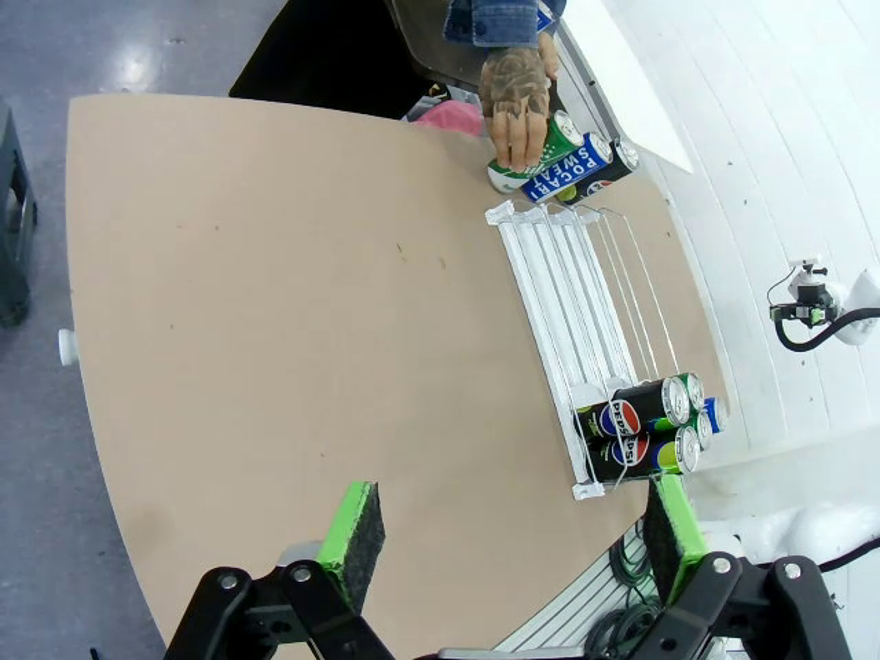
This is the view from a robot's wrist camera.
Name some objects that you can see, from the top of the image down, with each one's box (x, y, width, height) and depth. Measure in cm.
pink cloth: [415, 100, 68, 36]; 178.2 cm
blue soda can: [520, 133, 93, 71]; 60.0 cm
black soda can: [561, 138, 78, 67]; 65.4 cm
white wire rack: [485, 201, 178, 299]; 69.2 cm
black soda can: [613, 377, 77, 51]; 50.3 cm
blue soda can: [704, 397, 25, 36]; 60.9 cm
black soda can: [587, 426, 113, 57]; 52.7 cm

